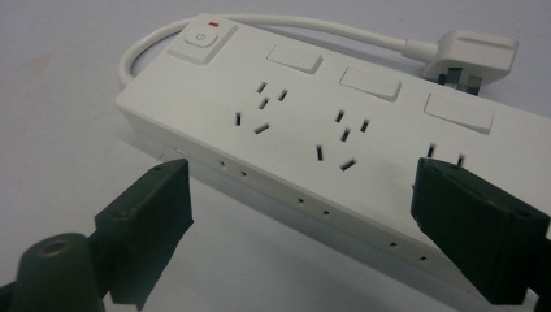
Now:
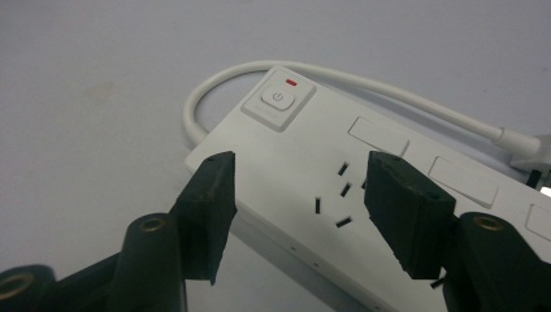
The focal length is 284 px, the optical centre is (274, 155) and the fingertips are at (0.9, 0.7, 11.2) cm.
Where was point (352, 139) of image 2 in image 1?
[270, 63]
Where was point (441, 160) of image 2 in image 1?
[351, 70]
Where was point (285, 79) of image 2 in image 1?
[208, 22]
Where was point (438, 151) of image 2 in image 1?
[348, 63]
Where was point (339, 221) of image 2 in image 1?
[257, 128]
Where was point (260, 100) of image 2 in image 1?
[185, 42]
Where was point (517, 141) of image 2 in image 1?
[418, 47]
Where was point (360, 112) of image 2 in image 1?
[278, 41]
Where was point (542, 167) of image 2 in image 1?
[443, 67]
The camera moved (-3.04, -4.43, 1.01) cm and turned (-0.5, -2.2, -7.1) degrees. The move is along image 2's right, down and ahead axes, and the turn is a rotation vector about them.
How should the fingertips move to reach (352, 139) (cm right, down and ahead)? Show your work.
Same point in image 1: (270, 63)
Lens distortion: small
Without the rotation = (270, 63) rotated by (0.5, 2.2, 7.1) degrees = (292, 61)
Disparity in y = 61 − 139 = -78 px
Pixels from centre = 61 − 155 = -94 px
Depth = (focal length × move down − pixels from centre × move ahead) ÷ disparity = (284 × (-4.43) − (-94) × 1.01) ÷ (-78) = (-1258.12 − (-94.94)) ÷ (-78) = -1163.18 ÷ (-78) = 14.9 cm
Right of the camera = (x − centre x) × depth ÷ focal length = (352 − 274) × 14.9 ÷ 284 = 4.1 cm
Down from the camera = (y − centre y) × depth ÷ focal length = (139 − 155) × 14.9 ÷ 284 = -0.8 cm
Offset = (right, down, depth) − fingertips = (4.1, -0.8, 14.9) − (0.9, 0.7, 11.2) = (3.2, -1.5, 3.7) cm
Is that point where the fingertips would close? no
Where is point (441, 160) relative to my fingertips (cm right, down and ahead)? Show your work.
Same point in image 1: (351, 70)
Lens distortion: small
Without the rotation = (351, 70) rotated by (0.5, 2.2, 7.1) degrees = (373, 77)
Disparity in y = 77 − 160 = -83 px
Pixels from centre = 77 − 155 = -78 px
Depth = (focal length × move down − pixels from centre × move ahead) ÷ disparity = (284 × (-4.43) − (-78) × 1.01) ÷ (-83) = (-1258.12 − (-78.78)) ÷ (-83) = -1179.34 ÷ (-83) = 14.2 cm
Right of the camera = (x − centre x) × depth ÷ focal length = (441 − 274) × 14.2 ÷ 284 = 8.3 cm
Down from the camera = (y − centre y) × depth ÷ focal length = (160 − 155) × 14.2 ÷ 284 = 0.2 cm
Offset = (right, down, depth) − fingertips = (8.3, 0.2, 14.2) − (0.9, 0.7, 11.2) = (7.4, -0.5, 3.0) cm
Is that point where the fingertips would close? no
